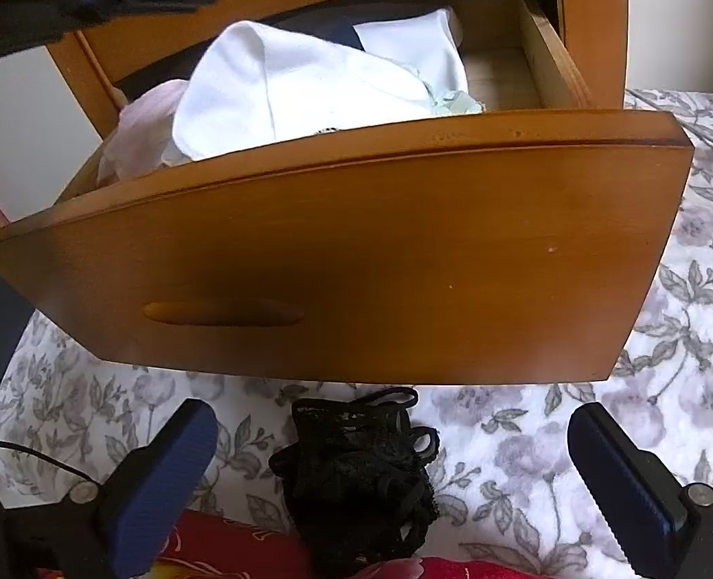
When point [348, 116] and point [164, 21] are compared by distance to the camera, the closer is point [348, 116].
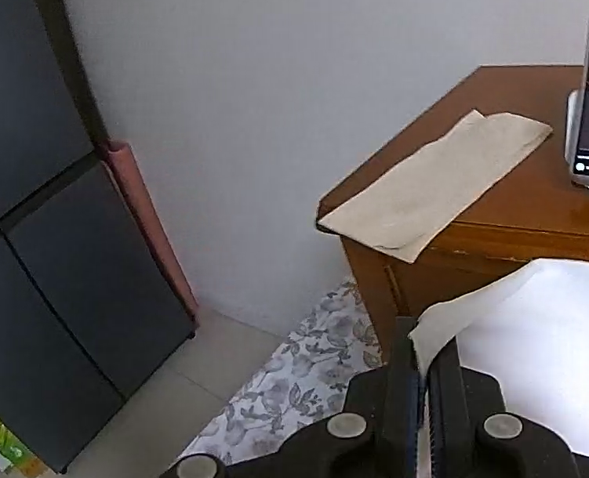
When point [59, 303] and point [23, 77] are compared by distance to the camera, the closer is point [23, 77].
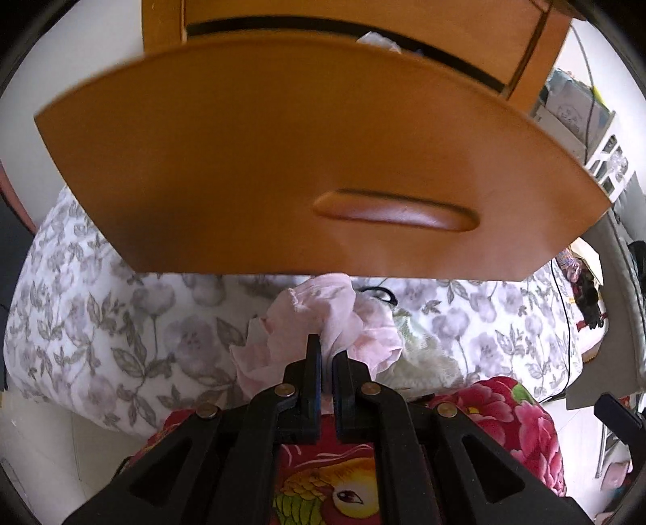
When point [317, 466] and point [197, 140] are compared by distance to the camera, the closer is point [197, 140].
